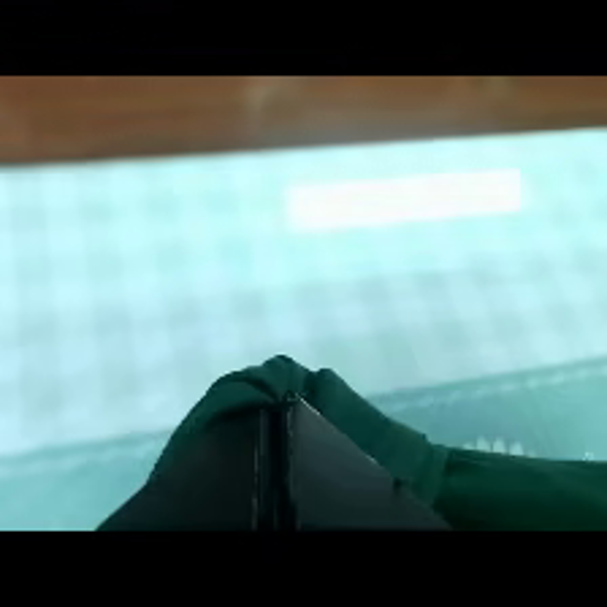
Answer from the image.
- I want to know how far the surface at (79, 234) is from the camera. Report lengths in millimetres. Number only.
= 745
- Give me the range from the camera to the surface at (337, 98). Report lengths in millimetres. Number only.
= 916
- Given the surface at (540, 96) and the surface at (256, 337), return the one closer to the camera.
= surface at (256, 337)
